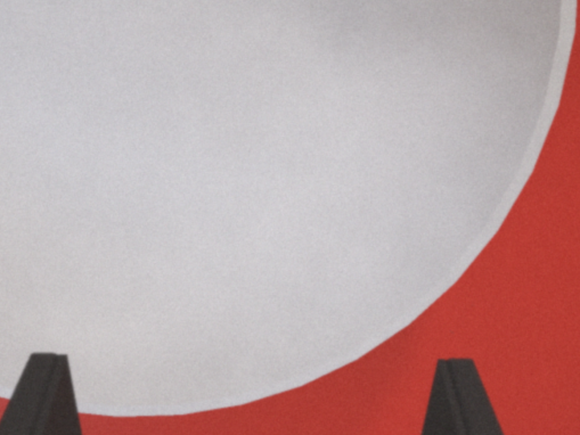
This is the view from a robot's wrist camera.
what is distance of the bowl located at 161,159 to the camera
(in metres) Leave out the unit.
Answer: 0.177
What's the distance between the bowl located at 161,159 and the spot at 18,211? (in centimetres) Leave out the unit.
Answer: 3.6
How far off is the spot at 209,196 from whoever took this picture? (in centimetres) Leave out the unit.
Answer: 18.3
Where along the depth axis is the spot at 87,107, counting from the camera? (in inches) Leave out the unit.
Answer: 6.7
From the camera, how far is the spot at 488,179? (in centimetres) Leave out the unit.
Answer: 15.8
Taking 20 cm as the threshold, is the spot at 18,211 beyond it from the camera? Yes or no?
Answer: No.
